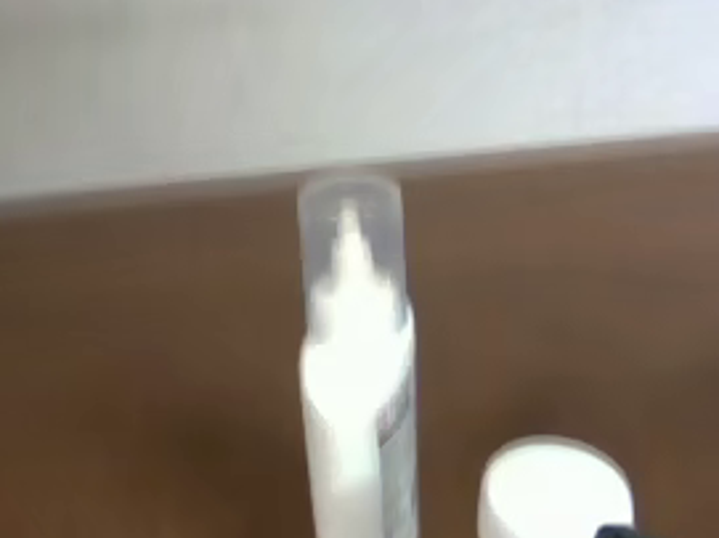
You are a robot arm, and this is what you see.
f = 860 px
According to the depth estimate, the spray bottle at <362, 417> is 25.5 centimeters from the camera.
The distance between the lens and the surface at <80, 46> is 59.2 centimeters.
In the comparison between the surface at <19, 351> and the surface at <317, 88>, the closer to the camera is the surface at <19, 351>.
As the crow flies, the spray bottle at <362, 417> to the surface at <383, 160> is 41.2 centimeters.
